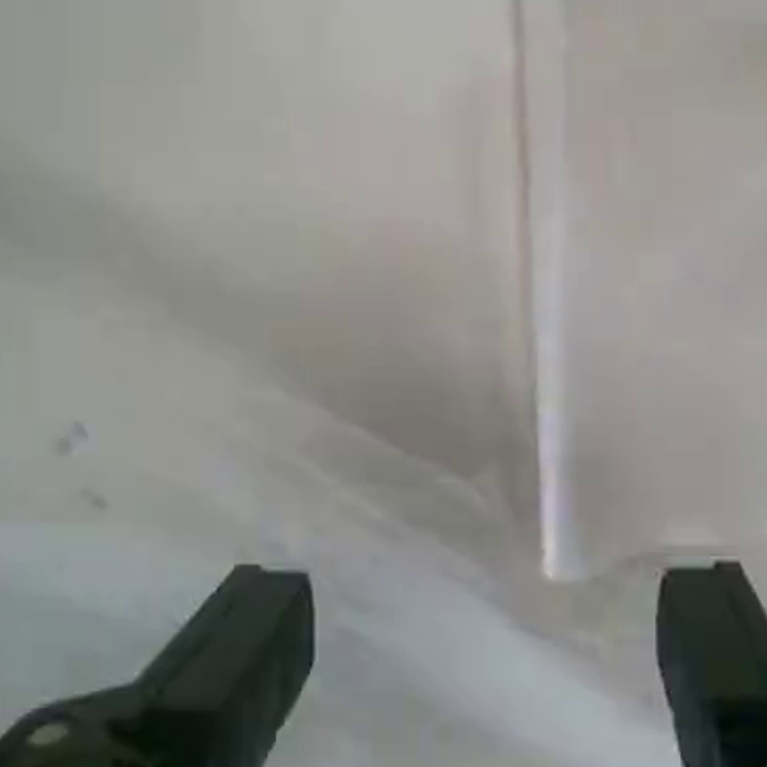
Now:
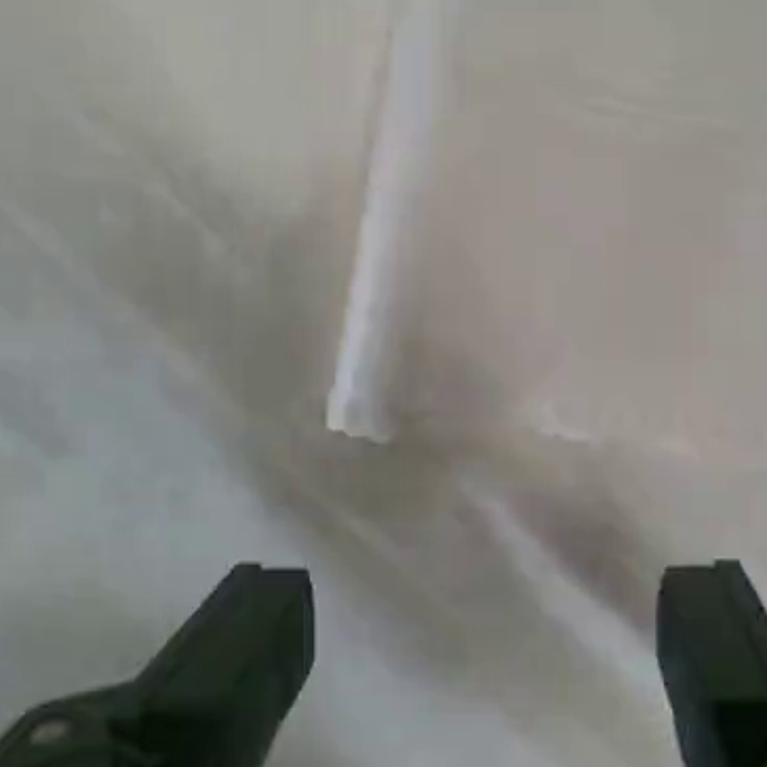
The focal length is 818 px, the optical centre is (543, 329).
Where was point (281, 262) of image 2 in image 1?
[491, 480]
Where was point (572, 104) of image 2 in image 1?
[652, 336]
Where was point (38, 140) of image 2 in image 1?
[339, 447]
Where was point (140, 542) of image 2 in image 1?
[442, 666]
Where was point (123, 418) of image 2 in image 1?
[418, 594]
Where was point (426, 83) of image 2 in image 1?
[557, 351]
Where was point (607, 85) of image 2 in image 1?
[673, 317]
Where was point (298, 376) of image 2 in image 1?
[516, 545]
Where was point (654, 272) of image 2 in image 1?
[733, 425]
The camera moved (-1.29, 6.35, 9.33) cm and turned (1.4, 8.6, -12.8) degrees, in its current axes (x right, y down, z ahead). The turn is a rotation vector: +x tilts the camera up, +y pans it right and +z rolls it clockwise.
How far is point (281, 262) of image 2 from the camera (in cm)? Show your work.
Match in image 1: (491, 480)
Lens distortion: small
With the camera's turn undone = (491, 480) rotated by (-1.4, -8.6, 12.8) degrees = (330, 475)
Disparity in y = 475 - 262 = 213 px
Pixels from centre = 475 - 329 = 146 px
Depth = (focal length * move down - pixels from centre * move ahead) / disparity = (818 * 6.35 - 146 * 9.33) / 213 = (5194.3 - 1362.18) / 213 = 3832.12 / 213 = 18.0 cm
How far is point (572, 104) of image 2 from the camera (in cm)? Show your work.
Match in image 1: (652, 336)
Lens distortion: small
With the camera's turn undone = (652, 336) rotated by (-1.4, -8.6, 12.8) degrees = (523, 366)
Disparity in y = 366 - 104 = 262 px
Pixels from centre = 366 - 329 = 37 px
Depth = (focal length * move down - pixels from centre * move ahead) / disparity = (818 * 6.35 - 37 * 9.33) / 262 = (5194.3 - 345.21) / 262 = 4849.09 / 262 = 18.5 cm
